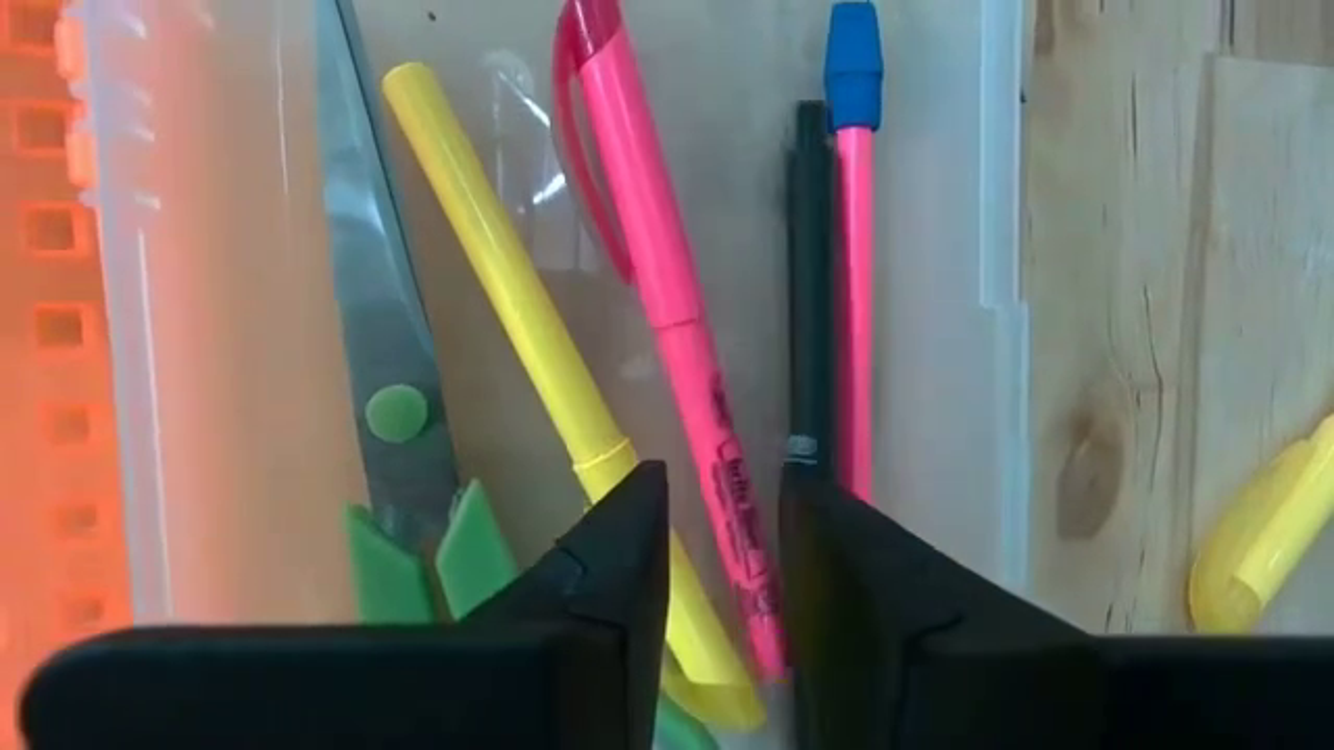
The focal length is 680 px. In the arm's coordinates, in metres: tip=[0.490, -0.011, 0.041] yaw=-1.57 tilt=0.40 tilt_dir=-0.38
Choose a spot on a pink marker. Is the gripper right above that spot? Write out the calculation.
Pink marker: at (690, 363)
Where the gripper would land: (708, 482)
Offset right in the image: about -0.004 m
Offset up in the image: about 0.023 m
Image right, in the arm's axes = (cos(yaw), sin(yaw)) = (cos(-1.57), sin(-1.57)) = (0.001, -1.000)
Image up, in the arm's axes = (-sin(yaw), cos(yaw)) = (1.000, 0.001)
Move = offset right * image right + offset up * image up = -0.004 * (0.001, -1.000) + 0.023 * (1.000, 0.001) = (0.023, 0.004) m
Target = tip + move = (0.490, -0.011) + (0.023, 0.004) = (0.513, -0.007) m
Length of the move = sqrt(0.023^2 + 0.004^2) = 0.023 m
Lined up (within 0.02 m)? 0.023 >= 0.02, so no
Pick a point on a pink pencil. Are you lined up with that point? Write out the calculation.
Pink pencil: at (853, 251)
Where the gripper would land: (708, 482)
Offset right in the image: about 0.029 m
Offset up in the image: about 0.045 m
Image right, in the arm's axes = (cos(yaw), sin(yaw)) = (cos(-1.57), sin(-1.57)) = (0.001, -1.000)
Image up, in the arm's axes = (-sin(yaw), cos(yaw)) = (1.000, 0.001)
Move = offset right * image right + offset up * image up = 0.029 * (0.001, -1.000) + 0.045 * (1.000, 0.001) = (0.045, -0.029) m
Target = tip + move = (0.490, -0.011) + (0.045, -0.029) = (0.535, -0.040) m
Length of the move = sqrt(0.045^2 + (-0.029)^2) = 0.054 m
Lined up (within 0.02 m)? 0.054 >= 0.02, so no
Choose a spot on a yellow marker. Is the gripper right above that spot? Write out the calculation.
Yellow marker: at (532, 355)
Where the gripper would land: (708, 482)
Offset right in the image: about -0.033 m
Offset up in the image: about 0.024 m
Image right, in the arm's axes = (cos(yaw), sin(yaw)) = (cos(-1.57), sin(-1.57)) = (0.001, -1.000)
Image up, in the arm's axes = (-sin(yaw), cos(yaw)) = (1.000, 0.001)
Move = offset right * image right + offset up * image up = -0.033 * (0.001, -1.000) + 0.024 * (1.000, 0.001) = (0.024, 0.033) m
Target = tip + move = (0.490, -0.011) + (0.024, 0.033) = (0.514, 0.022) m
Length of the move = sqrt(0.024^2 + 0.033^2) = 0.041 m
Lined up (within 0.02 m)? 0.041 >= 0.02, so no
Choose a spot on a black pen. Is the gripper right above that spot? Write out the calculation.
Black pen: at (809, 292)
Where the gripper would land: (708, 482)
Offset right in the image: about 0.019 m
Offset up in the image: about 0.037 m
Image right, in the arm's axes = (cos(yaw), sin(yaw)) = (cos(-1.57), sin(-1.57)) = (0.001, -1.000)
Image up, in the arm's axes = (-sin(yaw), cos(yaw)) = (1.000, 0.001)
Move = offset right * image right + offset up * image up = 0.019 * (0.001, -1.000) + 0.037 * (1.000, 0.001) = (0.037, -0.019) m
Target = tip + move = (0.490, -0.011) + (0.037, -0.019) = (0.527, -0.030) m
Length of the move = sqrt(0.037^2 + (-0.019)^2) = 0.042 m
Lined up (within 0.02 m)? 0.042 >= 0.02, so no
